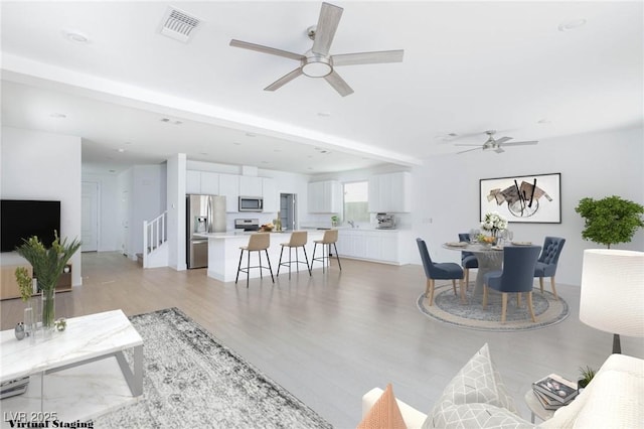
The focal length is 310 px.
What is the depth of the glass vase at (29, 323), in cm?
214.3
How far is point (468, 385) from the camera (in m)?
0.977
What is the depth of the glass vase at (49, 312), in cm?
218.6
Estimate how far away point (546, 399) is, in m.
1.328
